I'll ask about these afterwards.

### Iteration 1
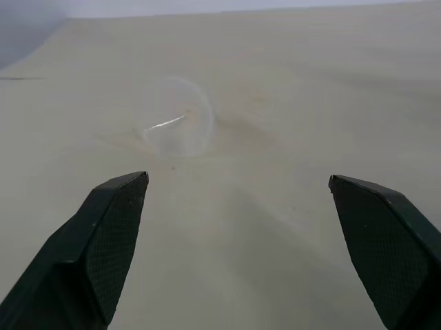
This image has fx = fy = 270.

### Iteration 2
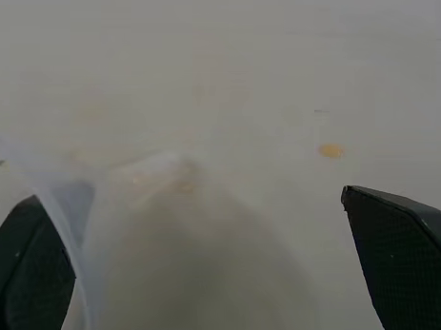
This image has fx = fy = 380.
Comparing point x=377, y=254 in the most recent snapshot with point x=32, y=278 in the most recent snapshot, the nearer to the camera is point x=32, y=278 in the most recent snapshot.
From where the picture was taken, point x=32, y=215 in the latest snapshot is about 6.8 centimeters away.
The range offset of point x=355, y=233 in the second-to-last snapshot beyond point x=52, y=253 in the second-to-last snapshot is 2.8 centimeters.
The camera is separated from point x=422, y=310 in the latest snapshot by 7.0 centimeters.
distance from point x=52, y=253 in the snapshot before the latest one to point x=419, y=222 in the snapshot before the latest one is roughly 8.3 centimeters
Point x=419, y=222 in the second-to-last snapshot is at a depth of 6.4 centimeters.
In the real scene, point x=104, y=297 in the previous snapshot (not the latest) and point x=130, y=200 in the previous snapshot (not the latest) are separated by 2.8 centimeters, point to point.
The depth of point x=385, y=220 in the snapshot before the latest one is 6.9 centimeters.
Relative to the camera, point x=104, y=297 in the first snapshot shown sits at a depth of 6.5 centimeters.
